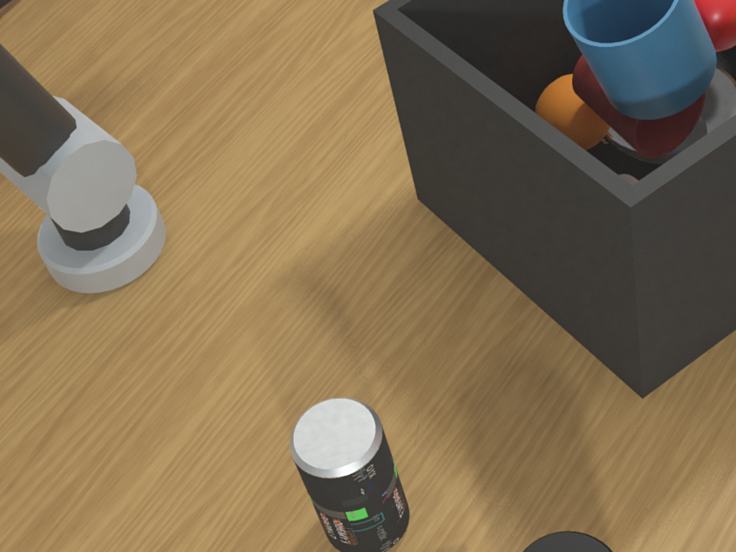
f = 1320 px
Question: Compute the depth of the can seen at <350, 475> in camera coordinates. Use a full sentence.
Answer: The can seen at <350, 475> has a depth from the camera of 0.896 m.

Question: Is pixel <606, 326> in front of pixel <47, 271>, as seen from the camera? True or false?
Answer: true

Question: What's the camera's distance to pixel <36, 102>? Use a full sentence.
Answer: From the lens, pixel <36, 102> is about 1.077 m away.

Question: Depth reading at pixel <75, 254>? Use a full sentence.
Answer: Relative to the camera, pixel <75, 254> sits at a depth of 1.201 m.

Question: From the camera's point of view, which is nearer: pixel <635, 174> or pixel <346, 44>? Use a full sentence.
Answer: Between pixel <635, 174> and pixel <346, 44>, the one that comes first in depth is pixel <635, 174>.

